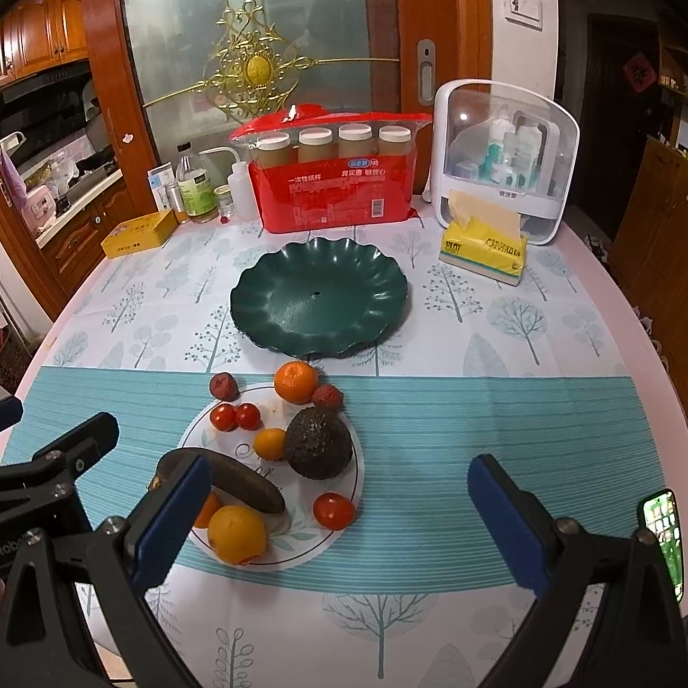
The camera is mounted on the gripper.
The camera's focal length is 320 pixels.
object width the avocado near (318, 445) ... 2.3 inches
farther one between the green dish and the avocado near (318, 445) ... The green dish
